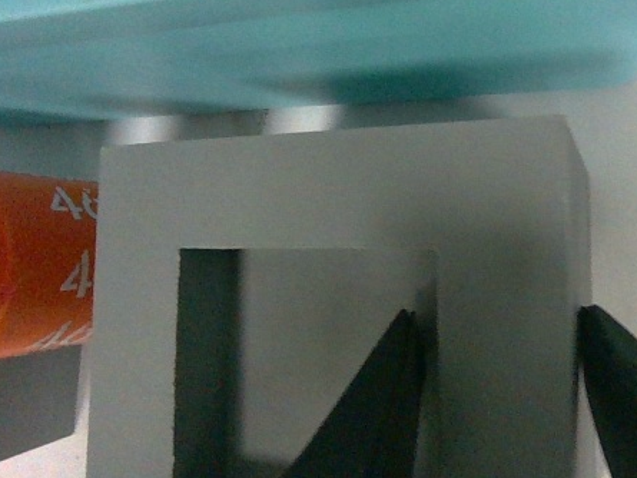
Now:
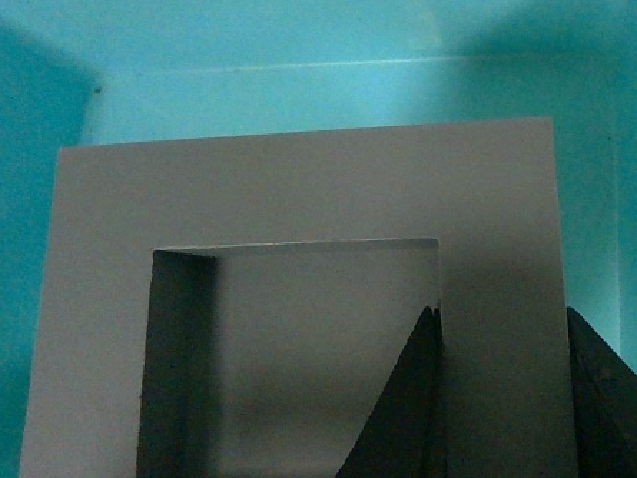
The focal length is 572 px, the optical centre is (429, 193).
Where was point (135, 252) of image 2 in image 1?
moved
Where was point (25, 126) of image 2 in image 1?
out of view
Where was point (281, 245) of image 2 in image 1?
moved
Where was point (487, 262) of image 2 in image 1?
moved
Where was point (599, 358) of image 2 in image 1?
on the gripper
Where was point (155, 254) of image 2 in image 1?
moved
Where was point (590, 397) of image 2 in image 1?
on the gripper
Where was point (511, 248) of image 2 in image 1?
moved
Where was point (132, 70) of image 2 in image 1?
out of view
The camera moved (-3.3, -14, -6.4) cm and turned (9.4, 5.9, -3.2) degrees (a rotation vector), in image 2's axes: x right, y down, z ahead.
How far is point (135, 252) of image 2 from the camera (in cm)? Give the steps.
In image 1: it moved, so can't triangulate
Depth ~ 9.6 cm
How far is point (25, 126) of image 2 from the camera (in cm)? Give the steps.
In image 1: out of view, so can't triangulate
Depth ~ 29.2 cm
